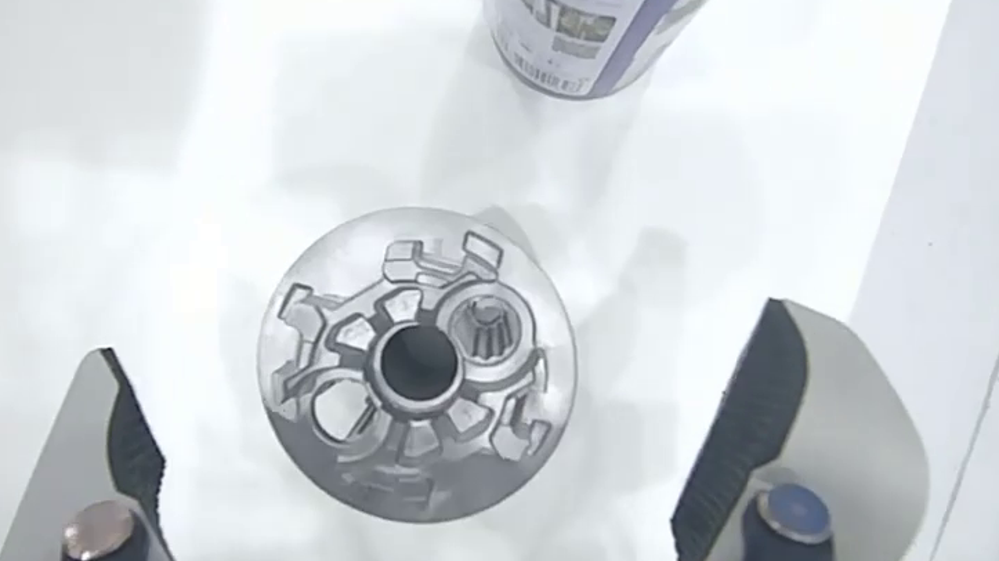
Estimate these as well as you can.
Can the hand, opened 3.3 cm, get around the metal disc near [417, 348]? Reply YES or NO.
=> NO
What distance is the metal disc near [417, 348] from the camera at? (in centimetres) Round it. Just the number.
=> 12
